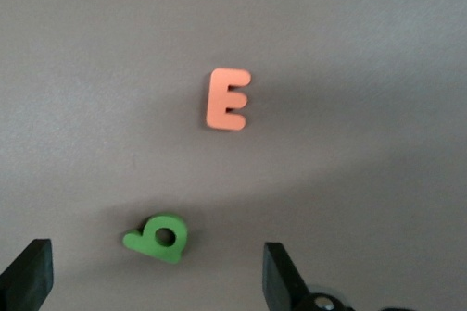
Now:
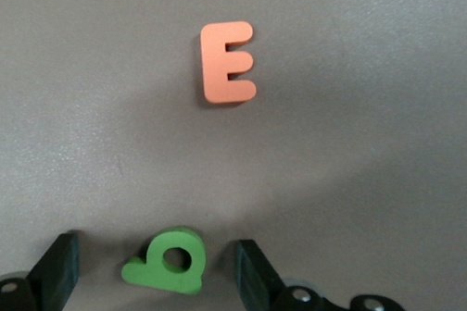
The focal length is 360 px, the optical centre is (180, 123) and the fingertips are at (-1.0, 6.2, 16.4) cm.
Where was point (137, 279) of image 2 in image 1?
[134, 246]
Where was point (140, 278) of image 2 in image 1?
[136, 245]
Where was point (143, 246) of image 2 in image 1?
[142, 222]
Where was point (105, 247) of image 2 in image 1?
[113, 219]
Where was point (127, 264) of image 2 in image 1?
[128, 234]
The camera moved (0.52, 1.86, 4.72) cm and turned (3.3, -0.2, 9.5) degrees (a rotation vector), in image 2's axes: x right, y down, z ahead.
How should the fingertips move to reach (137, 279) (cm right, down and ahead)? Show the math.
Same point in image 1: (134, 246)
Lens distortion: small
Without the rotation = (134, 246) rotated by (-3.3, 0.2, -9.5) degrees = (157, 276)
Parallax in x = 157 - 137 = 20 px
Pixels from centre = 157 - 180 = -23 px
Depth = (focal length * move right - pixels from centre * move ahead) / parallax = (360 * 0.52 - (-23) * 4.72) / 20 = (187.2 - (-108.56)) / 20 = 295.76 / 20 = 14.8 cm
Right of the camera = (x - centre x) * depth / focal length = (137 - 180) * 14.8 / 360 = -1.8 cm
Down from the camera = (y - centre y) * depth / focal length = (279 - 123) * 14.8 / 360 = 6.4 cm
Offset = (right, down, depth) - fingertips = (-1.8, 6.4, 14.8) - (-1.0, 6.2, 16.4) = (-0.8, 0.2, -1.6) cm
Between the fingers? yes
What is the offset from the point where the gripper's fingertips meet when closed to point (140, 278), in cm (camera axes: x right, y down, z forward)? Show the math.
Same point in image 1: (136, 245)
Lens distortion: small
Without the rotation = (136, 245) rotated by (-3.3, 0.2, -9.5) degrees = (159, 274)
Parallax in x = 159 - 140 = 19 px
Pixels from centre = 159 - 180 = -21 px
Depth = (focal length * move right - pixels from centre * move ahead) / parallax = (360 * 0.52 - (-21) * 4.72) / 19 = (187.2 - (-99.12)) / 19 = 286.32 / 19 = 15.1 cm
Right of the camera = (x - centre x) * depth / focal length = (140 - 180) * 15.1 / 360 = -1.7 cm
Down from the camera = (y - centre y) * depth / focal length = (278 - 123) * 15.1 / 360 = 6.5 cm
Offset = (right, down, depth) - fingertips = (-1.7, 6.5, 15.1) - (-1.0, 6.2, 16.4) = (-0.7, 0.3, -1.3) cm
Between the fingers? yes
